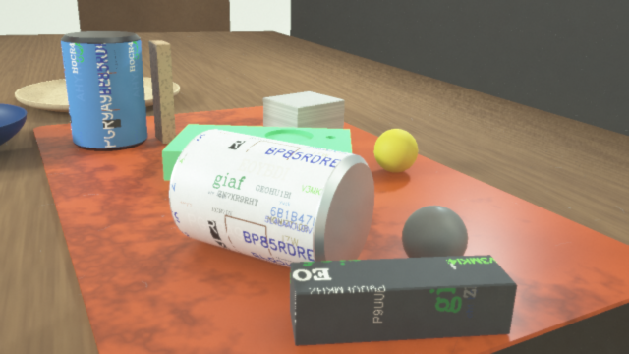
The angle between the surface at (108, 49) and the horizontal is 90 degrees.
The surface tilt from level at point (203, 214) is 86 degrees.
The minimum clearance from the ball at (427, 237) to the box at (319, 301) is 2.3 centimetres.
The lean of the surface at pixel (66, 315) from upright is 90 degrees.
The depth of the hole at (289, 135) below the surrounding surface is 0.4 centimetres.
